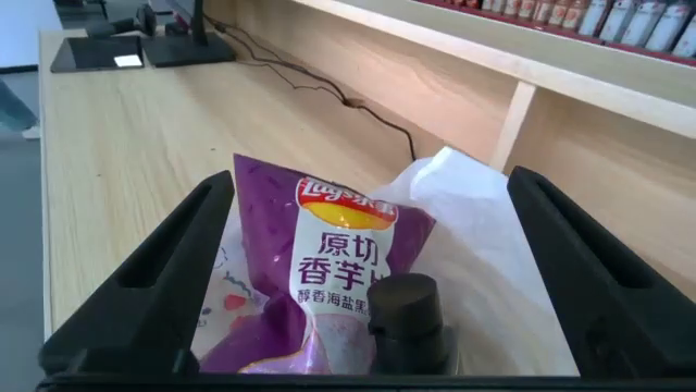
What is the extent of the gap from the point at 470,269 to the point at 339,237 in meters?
0.128

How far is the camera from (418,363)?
0.504 feet

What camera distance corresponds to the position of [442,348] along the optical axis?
15.8 centimetres

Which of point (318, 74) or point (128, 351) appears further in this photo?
point (318, 74)

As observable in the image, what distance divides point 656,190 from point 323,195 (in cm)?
32.6

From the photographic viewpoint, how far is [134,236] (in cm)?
35.8

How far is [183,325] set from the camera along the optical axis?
8.4cm

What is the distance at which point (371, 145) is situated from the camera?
0.598m

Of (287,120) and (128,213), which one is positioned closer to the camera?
(128,213)

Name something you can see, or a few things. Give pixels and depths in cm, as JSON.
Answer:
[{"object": "chip bag", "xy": [346, 234], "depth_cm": 20.0}]

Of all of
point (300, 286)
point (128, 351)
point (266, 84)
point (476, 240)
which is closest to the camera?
point (128, 351)

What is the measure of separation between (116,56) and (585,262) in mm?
920

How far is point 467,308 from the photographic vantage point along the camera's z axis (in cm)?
28.0

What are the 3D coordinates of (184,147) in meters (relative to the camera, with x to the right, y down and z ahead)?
(-0.232, -0.069, 0.513)

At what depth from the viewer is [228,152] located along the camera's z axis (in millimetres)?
515

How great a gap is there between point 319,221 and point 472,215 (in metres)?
0.123

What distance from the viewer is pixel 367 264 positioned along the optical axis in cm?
19.4

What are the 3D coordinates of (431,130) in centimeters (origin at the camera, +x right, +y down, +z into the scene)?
(13.9, -10.5, 56.8)
